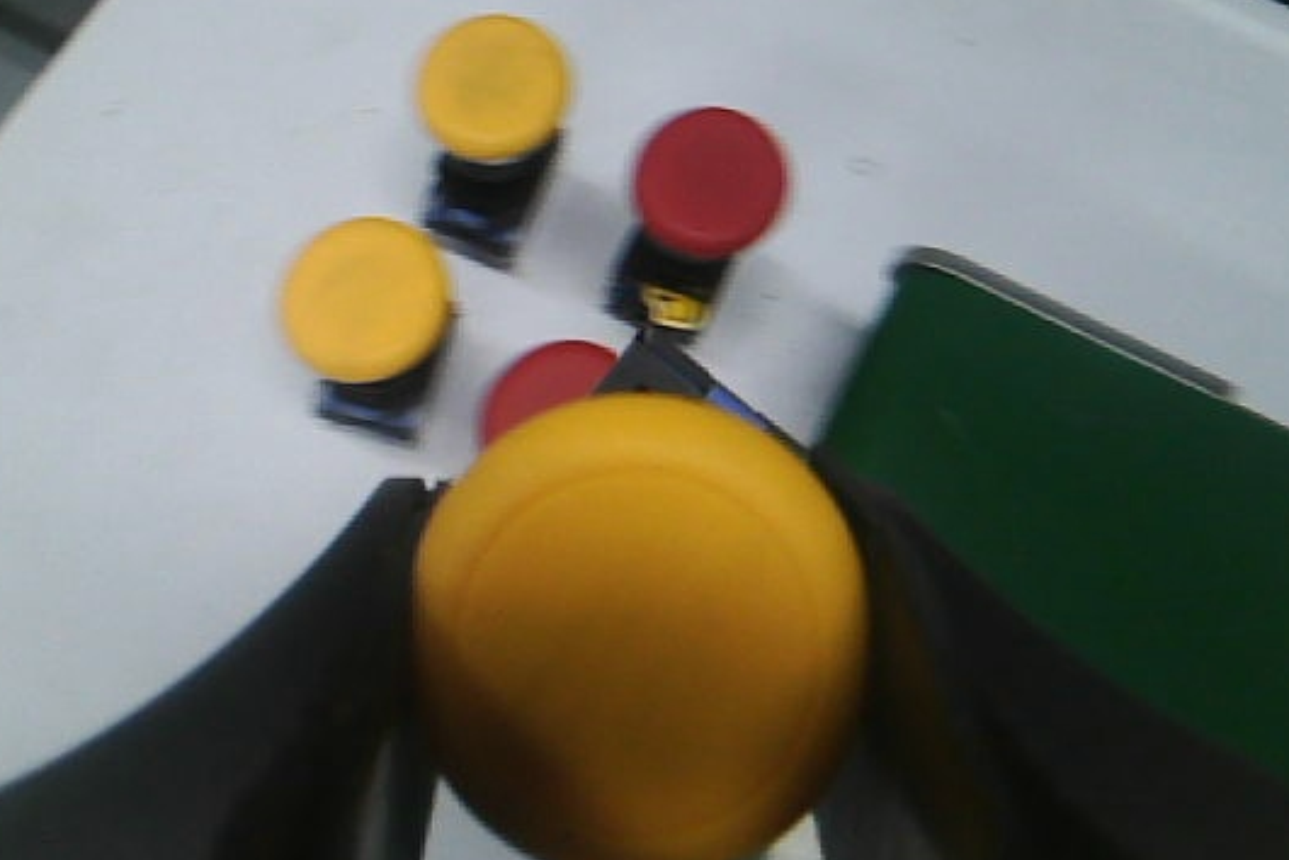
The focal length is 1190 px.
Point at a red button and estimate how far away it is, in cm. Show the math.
Position in the image: (712, 166)
Edge pixels: (676, 251), (744, 114)
Span in pixels = √((744 − 676)² + (251 − 114)²) = 153 px
Real span ≈ 3.8 cm
Depth = focal length × real span / span in pixels = 1190 × 3.8 / 153 = 29.6 cm
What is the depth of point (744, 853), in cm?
9.7
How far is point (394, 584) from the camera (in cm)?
10.0
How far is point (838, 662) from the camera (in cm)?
9.9
